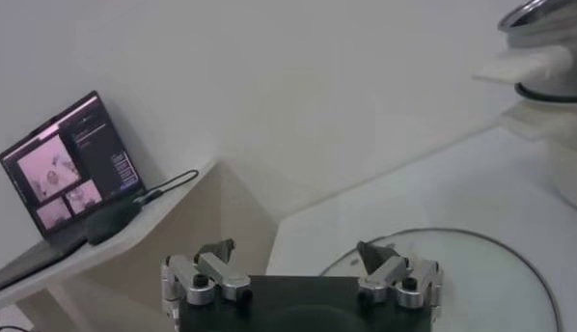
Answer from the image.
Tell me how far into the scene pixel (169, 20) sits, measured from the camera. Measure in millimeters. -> 644 millimeters
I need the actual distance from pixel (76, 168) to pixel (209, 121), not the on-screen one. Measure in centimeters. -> 34.7 centimeters
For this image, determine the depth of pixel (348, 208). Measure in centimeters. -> 62.3 centimeters
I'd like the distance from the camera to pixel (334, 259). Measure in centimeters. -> 50.5 centimeters
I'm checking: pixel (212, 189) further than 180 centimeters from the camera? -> no
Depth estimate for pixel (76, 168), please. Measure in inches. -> 29.2 inches
